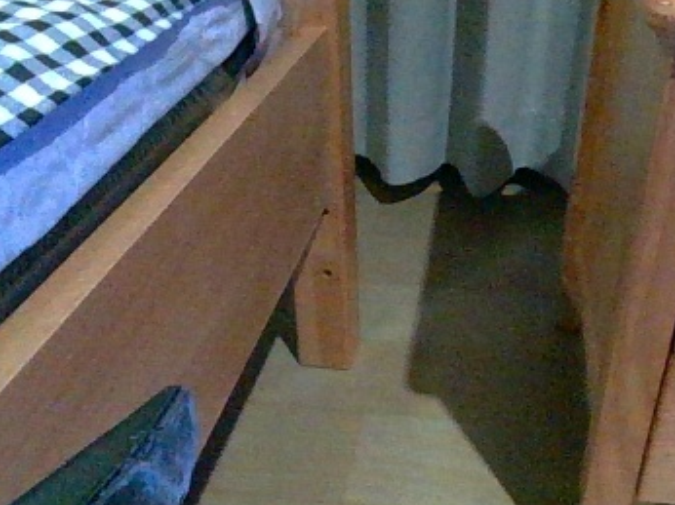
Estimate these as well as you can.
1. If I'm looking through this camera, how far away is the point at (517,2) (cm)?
92.9 cm
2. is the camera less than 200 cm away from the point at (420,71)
yep
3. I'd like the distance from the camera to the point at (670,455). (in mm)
531 mm
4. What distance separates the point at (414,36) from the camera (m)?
0.959 m
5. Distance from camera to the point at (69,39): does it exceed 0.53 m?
nope
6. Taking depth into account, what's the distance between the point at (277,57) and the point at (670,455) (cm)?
40.9 cm
